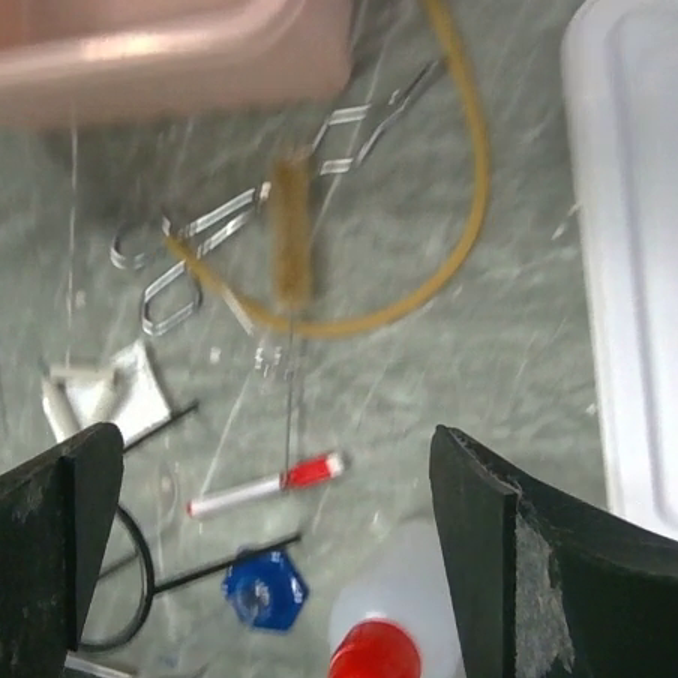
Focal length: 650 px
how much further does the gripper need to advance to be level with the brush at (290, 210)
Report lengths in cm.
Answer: 23.6
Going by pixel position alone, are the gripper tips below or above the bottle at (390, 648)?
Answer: Above
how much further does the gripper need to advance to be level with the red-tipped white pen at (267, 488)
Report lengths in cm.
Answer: 11.6
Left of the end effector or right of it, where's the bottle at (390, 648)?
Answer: right
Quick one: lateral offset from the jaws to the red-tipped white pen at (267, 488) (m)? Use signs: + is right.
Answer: -0.015
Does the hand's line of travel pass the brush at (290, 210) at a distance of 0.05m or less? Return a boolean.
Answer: False
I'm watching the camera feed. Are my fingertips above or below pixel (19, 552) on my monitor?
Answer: Above
